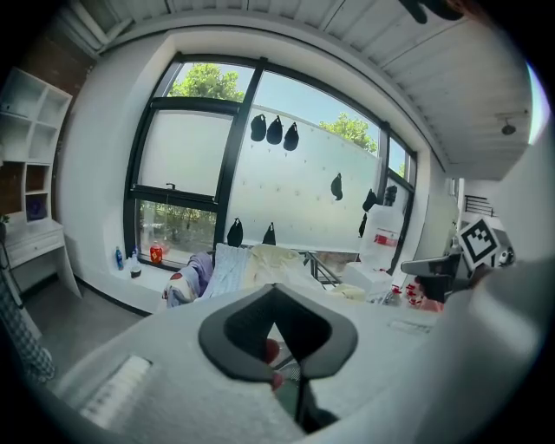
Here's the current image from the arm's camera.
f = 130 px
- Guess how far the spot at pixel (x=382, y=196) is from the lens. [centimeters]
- ~131.9 cm
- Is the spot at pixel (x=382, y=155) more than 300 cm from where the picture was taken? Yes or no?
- no
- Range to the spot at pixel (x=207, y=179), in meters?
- ~0.950 m
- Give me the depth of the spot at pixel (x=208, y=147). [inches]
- ~35.6 in
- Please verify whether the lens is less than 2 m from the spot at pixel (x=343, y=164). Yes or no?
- yes
